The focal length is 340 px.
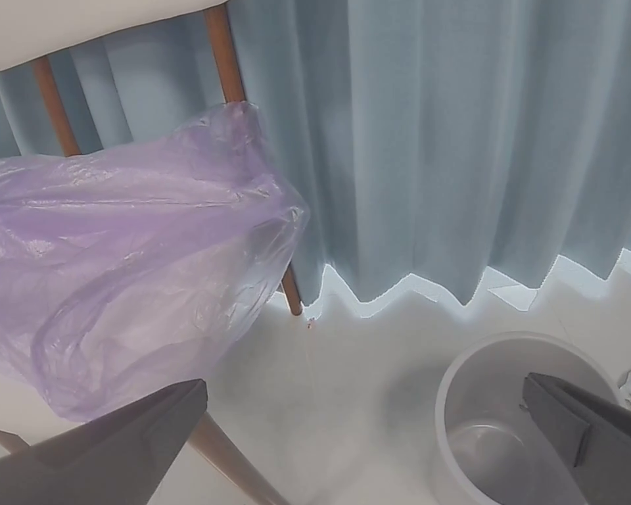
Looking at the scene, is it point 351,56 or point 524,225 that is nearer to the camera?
point 351,56

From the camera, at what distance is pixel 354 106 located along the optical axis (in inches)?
17.60

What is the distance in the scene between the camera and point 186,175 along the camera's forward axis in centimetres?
27.4

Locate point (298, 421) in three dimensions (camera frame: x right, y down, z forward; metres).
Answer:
(-0.036, 0.305, 0.592)

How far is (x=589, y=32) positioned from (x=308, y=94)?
1.476ft

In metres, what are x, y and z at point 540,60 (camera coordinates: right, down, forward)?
(0.358, -0.306, 0.423)

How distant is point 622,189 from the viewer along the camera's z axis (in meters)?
0.522

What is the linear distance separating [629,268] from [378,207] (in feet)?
2.419

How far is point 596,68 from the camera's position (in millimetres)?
355

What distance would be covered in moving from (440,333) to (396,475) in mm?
300

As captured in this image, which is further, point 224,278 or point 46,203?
point 46,203

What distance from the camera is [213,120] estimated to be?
379mm

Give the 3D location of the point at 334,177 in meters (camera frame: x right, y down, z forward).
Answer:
(0.033, -0.130, 0.583)

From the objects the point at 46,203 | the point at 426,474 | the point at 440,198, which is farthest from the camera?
the point at 440,198

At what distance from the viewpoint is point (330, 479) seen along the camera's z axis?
0.509m

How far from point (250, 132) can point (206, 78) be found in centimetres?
22.9

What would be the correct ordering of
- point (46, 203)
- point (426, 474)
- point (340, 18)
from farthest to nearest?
1. point (426, 474)
2. point (340, 18)
3. point (46, 203)

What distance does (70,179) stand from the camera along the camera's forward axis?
0.272 meters

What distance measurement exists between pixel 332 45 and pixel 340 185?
234 millimetres

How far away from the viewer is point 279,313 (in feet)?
2.564

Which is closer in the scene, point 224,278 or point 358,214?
point 224,278

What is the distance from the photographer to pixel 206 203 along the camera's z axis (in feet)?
0.851

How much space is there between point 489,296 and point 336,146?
493mm
